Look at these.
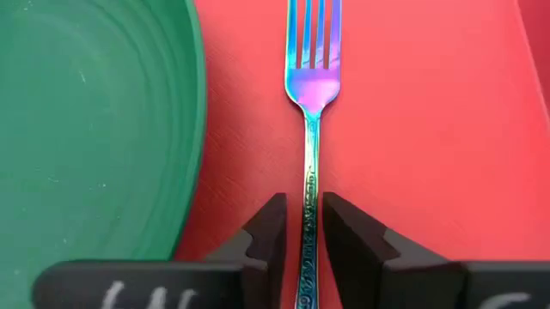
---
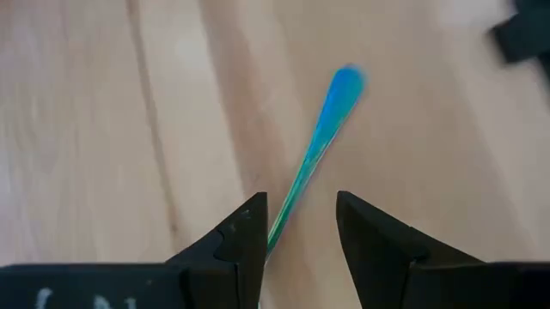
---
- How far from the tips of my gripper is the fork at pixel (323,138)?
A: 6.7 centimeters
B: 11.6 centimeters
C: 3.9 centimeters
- A
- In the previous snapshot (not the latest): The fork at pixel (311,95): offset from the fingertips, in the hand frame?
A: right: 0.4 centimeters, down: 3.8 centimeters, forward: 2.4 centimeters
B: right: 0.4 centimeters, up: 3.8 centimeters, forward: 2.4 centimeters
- B
